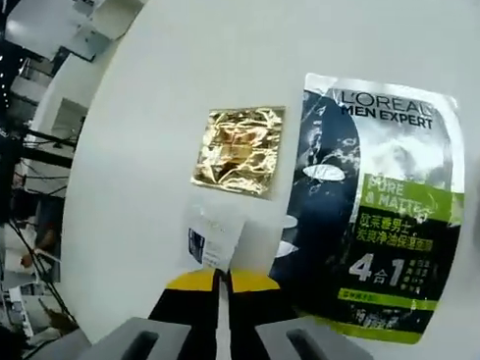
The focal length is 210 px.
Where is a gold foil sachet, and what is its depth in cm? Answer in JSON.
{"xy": [240, 149], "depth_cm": 15.0}
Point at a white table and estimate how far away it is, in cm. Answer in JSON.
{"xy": [152, 74], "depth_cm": 24.3}
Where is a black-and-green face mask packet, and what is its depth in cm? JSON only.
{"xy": [388, 231], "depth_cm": 8.4}
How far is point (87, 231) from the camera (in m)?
0.258
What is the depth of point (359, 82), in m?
0.109
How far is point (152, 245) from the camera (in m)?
0.180
